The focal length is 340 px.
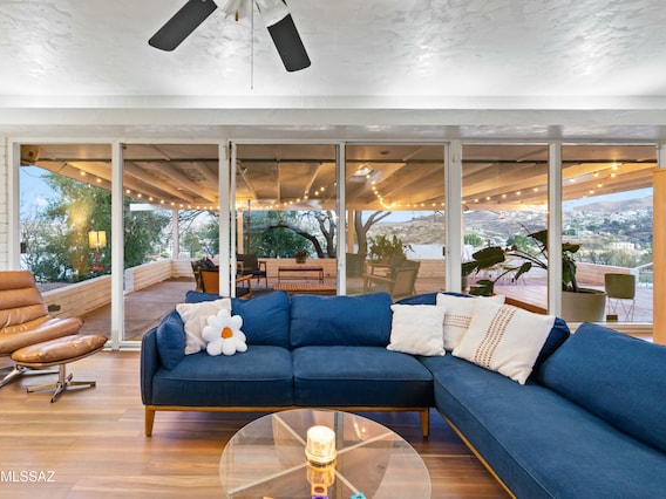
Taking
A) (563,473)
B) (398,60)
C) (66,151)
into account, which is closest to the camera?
(563,473)

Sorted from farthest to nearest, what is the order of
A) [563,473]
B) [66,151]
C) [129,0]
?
[66,151] → [129,0] → [563,473]

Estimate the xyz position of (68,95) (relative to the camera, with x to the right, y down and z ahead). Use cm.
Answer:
(-275, -160, 352)

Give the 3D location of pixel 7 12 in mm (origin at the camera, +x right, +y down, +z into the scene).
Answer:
(-2146, -1564, 2231)

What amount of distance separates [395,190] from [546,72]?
1840 mm

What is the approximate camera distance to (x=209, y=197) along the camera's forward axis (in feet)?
13.9

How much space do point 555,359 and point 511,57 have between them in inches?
94.1

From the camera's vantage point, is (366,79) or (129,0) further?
(366,79)

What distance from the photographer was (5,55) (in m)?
2.77

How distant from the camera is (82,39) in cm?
254

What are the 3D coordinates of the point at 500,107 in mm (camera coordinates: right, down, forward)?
(1758, -1500, 3624)

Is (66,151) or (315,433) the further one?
(66,151)

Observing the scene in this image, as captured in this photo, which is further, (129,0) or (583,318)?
(583,318)

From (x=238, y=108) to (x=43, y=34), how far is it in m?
1.52

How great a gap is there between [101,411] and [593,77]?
509 centimetres

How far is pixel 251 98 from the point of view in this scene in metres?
3.57

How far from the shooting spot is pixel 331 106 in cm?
359

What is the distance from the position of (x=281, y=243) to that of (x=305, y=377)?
2.21m

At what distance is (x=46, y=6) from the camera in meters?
2.19

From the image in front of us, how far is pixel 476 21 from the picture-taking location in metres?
2.38

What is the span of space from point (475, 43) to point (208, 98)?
2.58 meters

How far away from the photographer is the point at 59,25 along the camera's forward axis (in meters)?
2.38

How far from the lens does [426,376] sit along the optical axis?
2296mm
